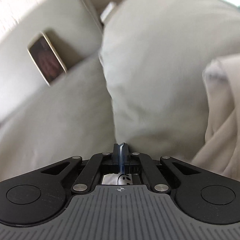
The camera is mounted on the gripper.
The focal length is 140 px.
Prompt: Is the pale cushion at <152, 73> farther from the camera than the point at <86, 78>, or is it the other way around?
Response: The point at <86, 78>

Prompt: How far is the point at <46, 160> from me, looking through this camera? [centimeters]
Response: 29.4 cm

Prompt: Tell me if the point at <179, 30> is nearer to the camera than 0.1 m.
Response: No

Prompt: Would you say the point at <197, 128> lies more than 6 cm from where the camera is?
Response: Yes

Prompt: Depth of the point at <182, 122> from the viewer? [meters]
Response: 0.152 m

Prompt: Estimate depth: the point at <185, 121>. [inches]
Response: 5.9 in

